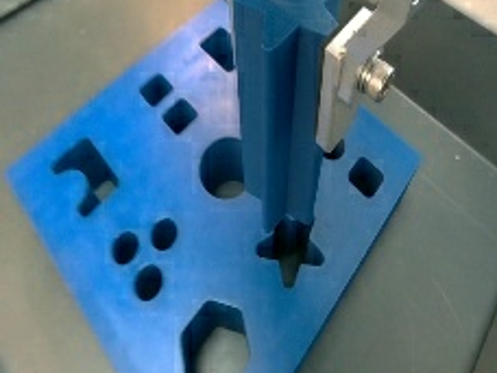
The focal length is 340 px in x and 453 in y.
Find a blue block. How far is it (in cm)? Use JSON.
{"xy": [131, 203], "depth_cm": 24.5}
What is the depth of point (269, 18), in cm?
11.6
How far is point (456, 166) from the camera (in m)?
0.325
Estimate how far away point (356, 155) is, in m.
0.268
